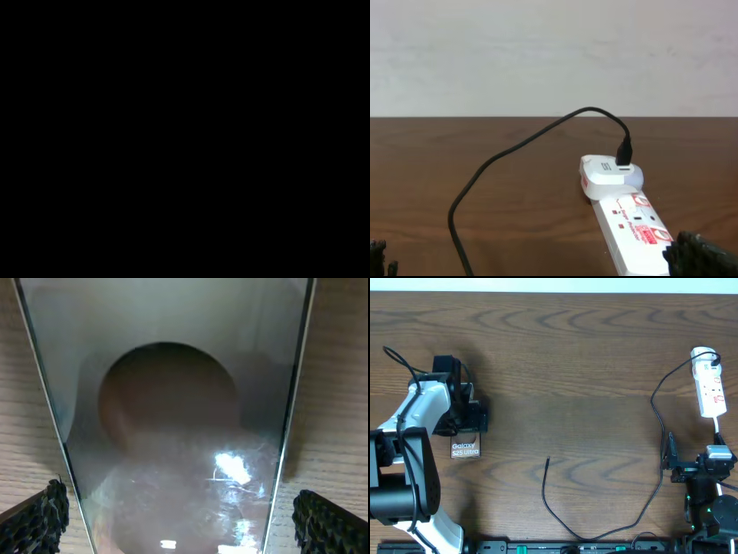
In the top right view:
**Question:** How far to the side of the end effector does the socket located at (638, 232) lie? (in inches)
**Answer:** Right by 5 in

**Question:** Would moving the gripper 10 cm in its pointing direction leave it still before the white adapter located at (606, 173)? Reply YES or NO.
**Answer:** YES

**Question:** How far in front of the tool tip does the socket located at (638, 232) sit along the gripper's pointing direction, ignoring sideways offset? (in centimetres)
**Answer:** Roughly 17 cm

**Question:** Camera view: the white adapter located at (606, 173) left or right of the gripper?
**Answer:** Right

